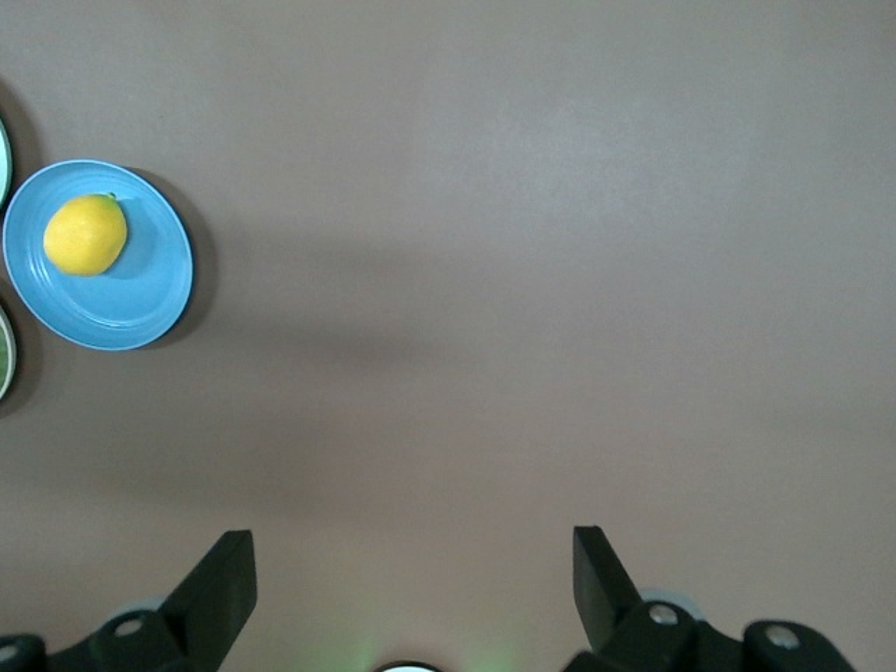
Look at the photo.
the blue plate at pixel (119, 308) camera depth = 58.6 centimeters
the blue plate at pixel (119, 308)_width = 20.2 centimeters
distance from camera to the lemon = 51.8 centimeters
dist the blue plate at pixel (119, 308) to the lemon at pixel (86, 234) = 9.7 centimeters
